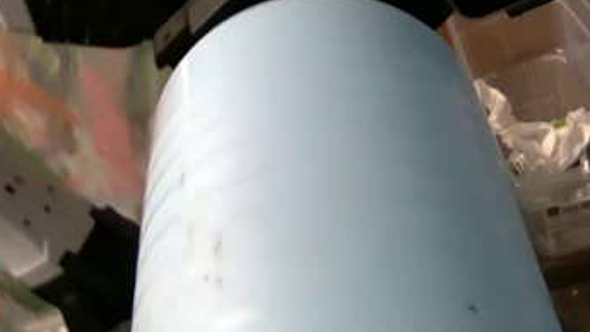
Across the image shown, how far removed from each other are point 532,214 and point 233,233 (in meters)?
0.396

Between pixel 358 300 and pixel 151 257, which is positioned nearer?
pixel 358 300

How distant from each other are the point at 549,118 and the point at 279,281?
55.7 cm

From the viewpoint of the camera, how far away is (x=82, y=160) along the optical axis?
3.751ft

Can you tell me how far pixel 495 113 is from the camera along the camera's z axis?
1.662ft

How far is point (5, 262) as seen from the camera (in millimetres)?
417

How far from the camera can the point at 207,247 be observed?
7.3cm

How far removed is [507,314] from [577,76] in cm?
59.4

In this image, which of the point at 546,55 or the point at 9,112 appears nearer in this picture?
the point at 546,55

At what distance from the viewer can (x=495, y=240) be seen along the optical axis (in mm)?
76

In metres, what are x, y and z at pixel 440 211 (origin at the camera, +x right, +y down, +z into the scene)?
(0.019, 0.006, 0.073)

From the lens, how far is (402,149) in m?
0.079

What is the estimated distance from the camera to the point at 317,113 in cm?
8.1

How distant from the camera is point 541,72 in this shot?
61.1 centimetres

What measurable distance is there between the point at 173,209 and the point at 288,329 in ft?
0.099

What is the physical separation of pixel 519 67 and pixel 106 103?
76.0 centimetres

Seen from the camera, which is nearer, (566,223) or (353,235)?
(353,235)

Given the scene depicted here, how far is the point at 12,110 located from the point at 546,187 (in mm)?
999

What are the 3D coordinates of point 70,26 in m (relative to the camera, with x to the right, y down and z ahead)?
(-0.103, -0.064, 0.262)

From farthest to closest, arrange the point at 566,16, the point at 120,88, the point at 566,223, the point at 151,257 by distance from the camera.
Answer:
1. the point at 120,88
2. the point at 566,16
3. the point at 566,223
4. the point at 151,257

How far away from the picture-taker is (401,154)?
0.078 meters

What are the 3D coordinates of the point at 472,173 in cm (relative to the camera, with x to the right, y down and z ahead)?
(2.7, 0.1, 8.3)

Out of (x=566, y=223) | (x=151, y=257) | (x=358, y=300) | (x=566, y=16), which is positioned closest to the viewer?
(x=358, y=300)
